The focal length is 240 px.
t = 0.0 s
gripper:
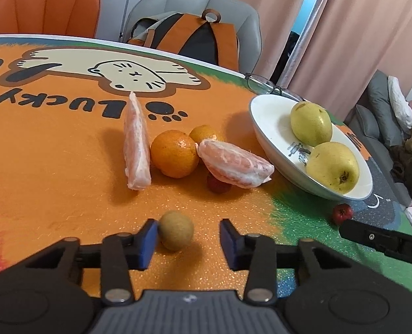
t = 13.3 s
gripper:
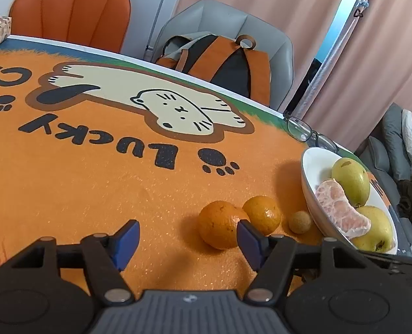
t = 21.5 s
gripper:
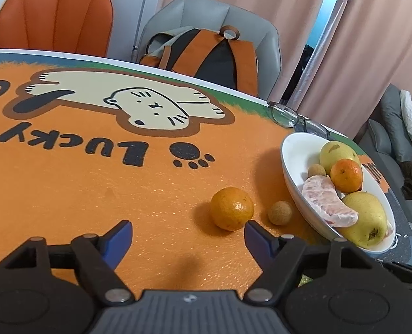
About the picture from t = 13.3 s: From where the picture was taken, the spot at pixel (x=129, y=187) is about 21 centimeters away.
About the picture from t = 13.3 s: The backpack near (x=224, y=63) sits 67 centimeters from the camera.
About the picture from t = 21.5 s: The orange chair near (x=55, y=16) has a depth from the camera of 67 centimeters.
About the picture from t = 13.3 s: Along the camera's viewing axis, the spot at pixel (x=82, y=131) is 24 centimeters out.
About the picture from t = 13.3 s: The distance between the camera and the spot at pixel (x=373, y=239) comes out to 22 centimeters.
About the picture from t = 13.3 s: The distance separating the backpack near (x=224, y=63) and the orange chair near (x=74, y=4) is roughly 64 centimeters.
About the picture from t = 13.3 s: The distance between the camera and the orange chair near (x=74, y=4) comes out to 67 centimeters.
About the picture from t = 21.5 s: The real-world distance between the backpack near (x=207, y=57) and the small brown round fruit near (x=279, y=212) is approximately 56 centimeters.
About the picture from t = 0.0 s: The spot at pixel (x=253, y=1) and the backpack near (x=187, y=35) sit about 92 centimeters from each other.
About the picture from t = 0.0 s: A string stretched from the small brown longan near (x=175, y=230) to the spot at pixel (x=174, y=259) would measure 3 centimeters.
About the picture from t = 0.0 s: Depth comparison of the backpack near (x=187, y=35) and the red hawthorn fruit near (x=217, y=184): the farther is the backpack.
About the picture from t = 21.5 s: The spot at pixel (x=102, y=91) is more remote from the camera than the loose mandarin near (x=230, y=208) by 12 centimeters.
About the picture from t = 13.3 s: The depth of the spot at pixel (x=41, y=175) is 18 centimeters.
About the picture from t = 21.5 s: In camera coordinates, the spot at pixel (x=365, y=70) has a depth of 144 centimeters.
